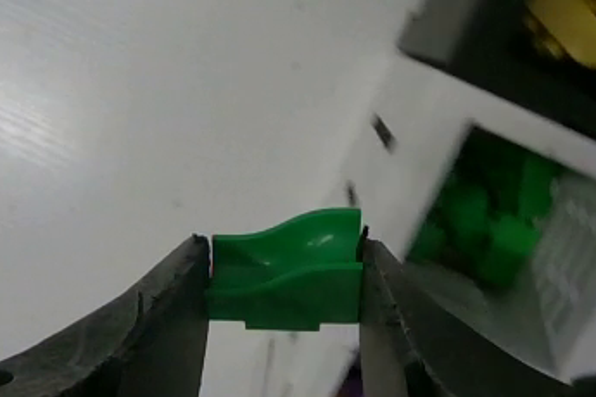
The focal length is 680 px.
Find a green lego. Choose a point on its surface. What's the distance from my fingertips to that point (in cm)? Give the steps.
Where the fingertips would meet: at (283, 253), depth: about 14.9 cm
Green lego: at (291, 268), depth: about 14.3 cm
Forward = object depth - fingertip depth = 14.3 - 14.9 = -0.6 cm
Right of the fingertips: about 0.2 cm
Down from the fingertips: about 0.2 cm
Total distance = sqrt(forward^2 + right^2 + down^2) = sqrt((-0.6)^2 + 0.2^2 + 0.2^2) = 0.7 cm
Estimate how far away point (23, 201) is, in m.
0.373
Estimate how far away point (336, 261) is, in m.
0.141
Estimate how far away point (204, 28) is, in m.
0.355
